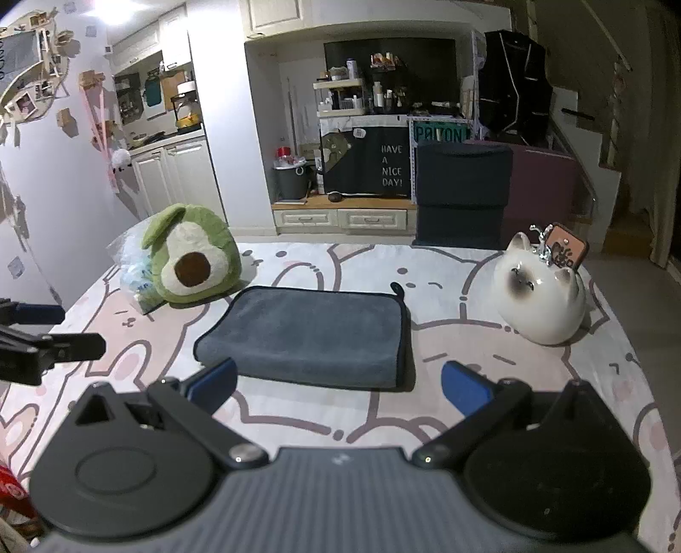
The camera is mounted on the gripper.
**Question:** What's the camera's distance to the point at 204,109 (feet)? A rough figure will do.
**Answer:** 6 ft

**Question:** Is the point at 354,50 more than 3 ft from where the picture was taken? Return a boolean.
**Answer:** true

**Question:** Quick check: how far is the point at 597,235 from the point at 462,184 (feet)? A rough figure will do.
**Answer:** 5 ft

**Question:** Between the point at 462,184 and the point at 144,134, what's closest to the camera?
**Answer:** the point at 462,184

